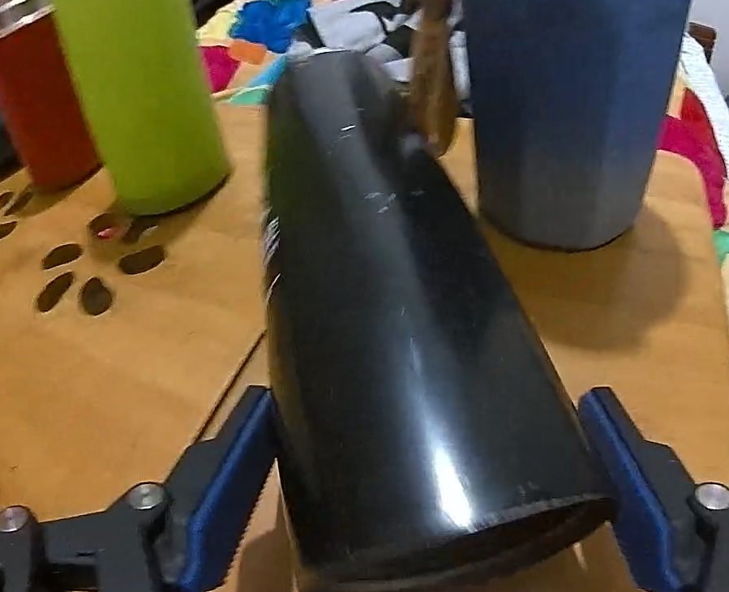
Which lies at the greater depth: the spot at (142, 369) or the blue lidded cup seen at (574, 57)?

the spot at (142, 369)

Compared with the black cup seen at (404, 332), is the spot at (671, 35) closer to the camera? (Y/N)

N

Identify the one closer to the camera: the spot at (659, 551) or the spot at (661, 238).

the spot at (659, 551)

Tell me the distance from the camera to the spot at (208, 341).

around 172 millimeters

